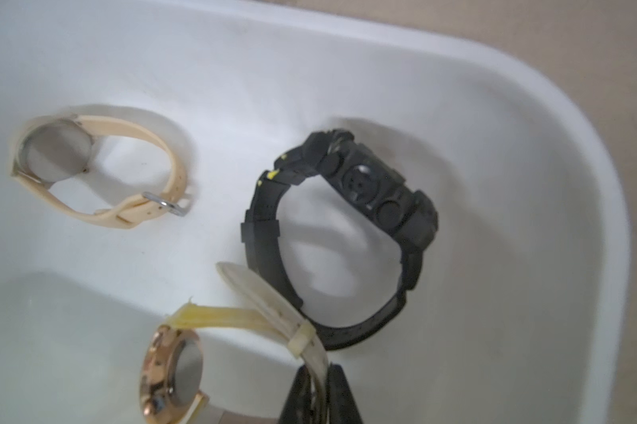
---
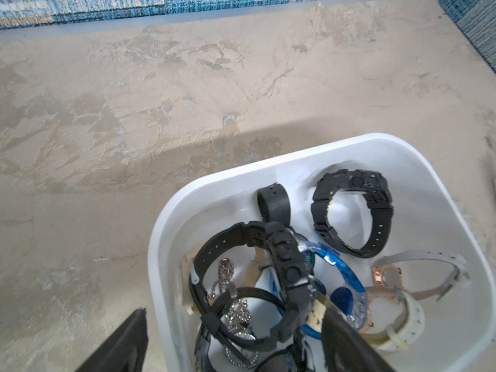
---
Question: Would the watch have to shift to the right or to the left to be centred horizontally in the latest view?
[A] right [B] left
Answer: B

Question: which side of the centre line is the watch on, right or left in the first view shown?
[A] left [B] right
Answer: A

